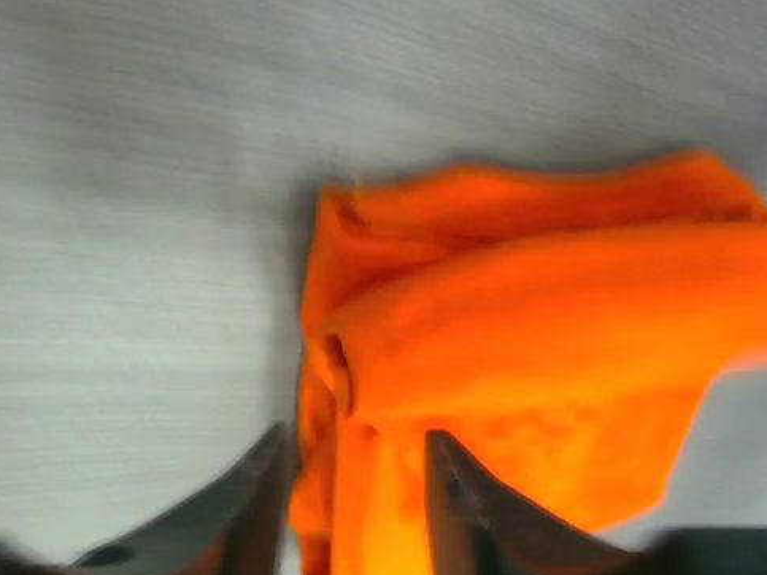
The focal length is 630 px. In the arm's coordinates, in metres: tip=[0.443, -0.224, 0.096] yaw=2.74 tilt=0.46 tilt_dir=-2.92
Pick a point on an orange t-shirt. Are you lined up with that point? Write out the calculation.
Orange t-shirt: at (532, 339)
Spot straight below the gripper: (270, 281)
Offset right in the image: about 0.068 m
Offset up in the image: about -0.006 m
Image right, in the arm's axes = (cos(yaw), sin(yaw)) = (cos(2.74), sin(2.74)) = (-0.920, 0.391)
Image up, in the arm's axes = (-sin(yaw), cos(yaw)) = (-0.391, -0.920)
Move = offset right * image right + offset up * image up = 0.068 * (-0.920, 0.391) + (-0.006) * (-0.391, -0.920) = (-0.060, 0.032) m
Goal = tip + move = (0.443, -0.224) + (-0.060, 0.032) = (0.383, -0.192) m
Distance to move = sqrt((-0.060)^2 + 0.032^2) = 0.068 m
Lined up (within 0.02 m)? 0.068 >= 0.02, so no
